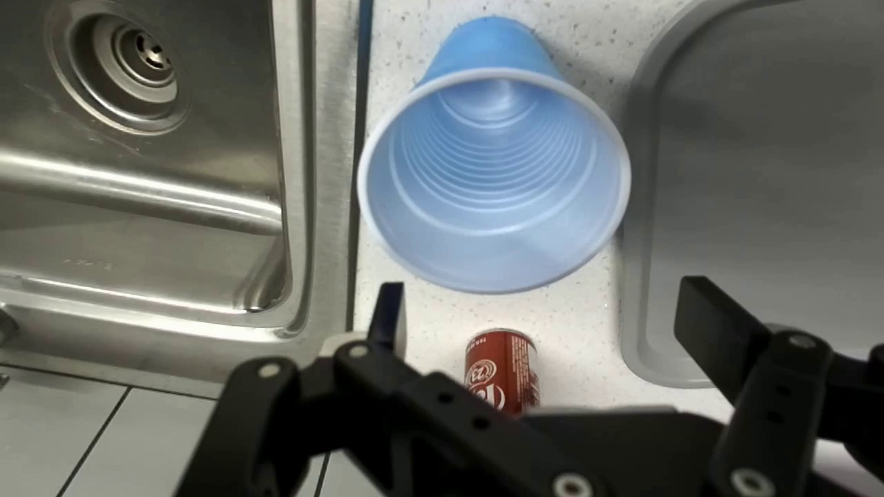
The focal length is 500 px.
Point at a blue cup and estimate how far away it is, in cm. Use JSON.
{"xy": [495, 159], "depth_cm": 24.9}
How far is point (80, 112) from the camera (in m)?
0.452
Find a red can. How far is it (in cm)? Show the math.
Location: (501, 380)
Edge pixels: (465, 372), (534, 372)
Apparent size = 534 - 465 = 69 px
Real size ≈ 5.1 cm
Distance from the camera = focal length × real size / apparent size = 500 × 5.1 / 69 = 37.0 cm
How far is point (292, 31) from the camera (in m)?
0.259
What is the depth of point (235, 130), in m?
0.446
